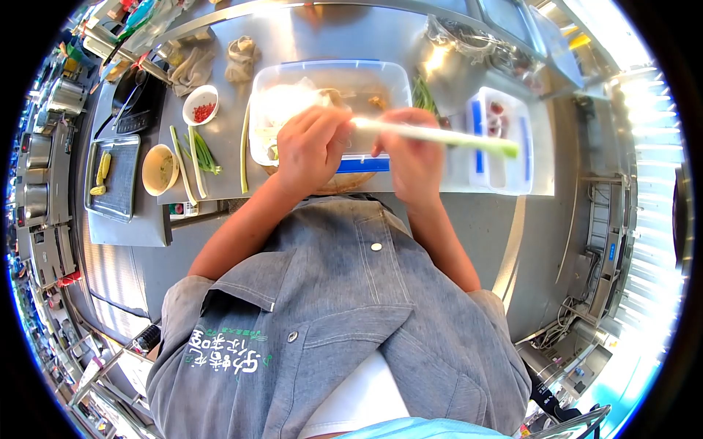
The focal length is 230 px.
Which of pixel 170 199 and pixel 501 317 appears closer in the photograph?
pixel 501 317

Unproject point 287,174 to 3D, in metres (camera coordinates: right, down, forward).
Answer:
(-0.078, -0.057, 0.276)

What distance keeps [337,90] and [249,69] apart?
14.21 inches

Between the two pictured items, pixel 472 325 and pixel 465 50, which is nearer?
pixel 472 325

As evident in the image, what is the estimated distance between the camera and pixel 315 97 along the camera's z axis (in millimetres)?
472

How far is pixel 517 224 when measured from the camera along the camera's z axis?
1600 millimetres

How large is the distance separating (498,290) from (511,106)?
163.7cm

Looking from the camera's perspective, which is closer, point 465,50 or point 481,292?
point 481,292

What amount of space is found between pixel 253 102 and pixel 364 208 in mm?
370

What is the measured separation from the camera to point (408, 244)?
1.065 ft

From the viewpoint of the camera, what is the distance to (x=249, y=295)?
0.204 metres

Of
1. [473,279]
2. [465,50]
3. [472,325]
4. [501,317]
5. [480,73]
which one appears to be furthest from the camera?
[480,73]

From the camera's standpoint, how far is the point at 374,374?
0.169 meters

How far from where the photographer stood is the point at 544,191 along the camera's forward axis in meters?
0.742

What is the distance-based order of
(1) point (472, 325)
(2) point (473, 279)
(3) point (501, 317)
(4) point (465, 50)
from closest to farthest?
(1) point (472, 325) → (3) point (501, 317) → (2) point (473, 279) → (4) point (465, 50)

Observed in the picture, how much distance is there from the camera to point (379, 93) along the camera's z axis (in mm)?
568

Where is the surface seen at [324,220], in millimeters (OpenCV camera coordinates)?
(-36, 0, 341)

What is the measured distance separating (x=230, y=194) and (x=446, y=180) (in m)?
0.795

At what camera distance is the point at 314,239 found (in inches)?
11.51

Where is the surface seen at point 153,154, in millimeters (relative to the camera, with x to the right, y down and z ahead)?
(-698, -234, 555)

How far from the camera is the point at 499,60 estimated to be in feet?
1.960

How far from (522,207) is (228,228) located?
2163mm
